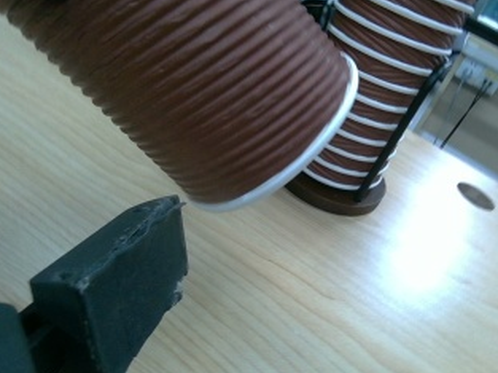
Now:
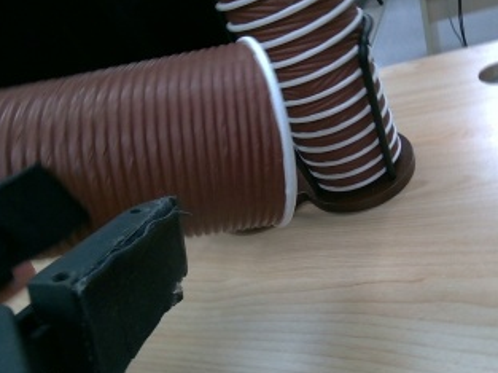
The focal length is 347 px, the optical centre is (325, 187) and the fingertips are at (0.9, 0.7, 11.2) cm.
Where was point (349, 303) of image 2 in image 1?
[252, 272]
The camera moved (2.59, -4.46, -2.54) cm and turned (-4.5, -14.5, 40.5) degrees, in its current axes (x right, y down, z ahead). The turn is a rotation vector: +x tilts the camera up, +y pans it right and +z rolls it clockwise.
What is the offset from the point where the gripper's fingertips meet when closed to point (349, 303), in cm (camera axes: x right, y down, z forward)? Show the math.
Match in image 1: (252, 272)
Lens distortion: small
With the camera's turn undone = (252, 272) rotated by (4.5, 14.5, -40.5) degrees = (396, 242)
Parallax in y = 242 - 303 = -61 px
Pixels from centre = 242 - 187 = 55 px
Depth = (focal length * move down - pixels from centre * move ahead) / parallax = (347 * (-4.46) - 55 * (-2.54)) / (-61) = (-1547.62 - (-139.7)) / (-61) = -1407.92 / (-61) = 23.1 cm
Right of the camera = (x - centre x) * depth / focal length = (349 - 325) * 23.1 / 347 = 1.6 cm
Down from the camera = (y - centre y) * depth / focal length = (303 - 187) * 23.1 / 347 = 7.7 cm
From the fingertips = (right, down, depth) - fingertips = (1.6, 7.7, 23.1) - (0.9, 0.7, 11.2) = (0.7, 7.0, 11.9) cm
Would the fingertips close on that exact spot? no
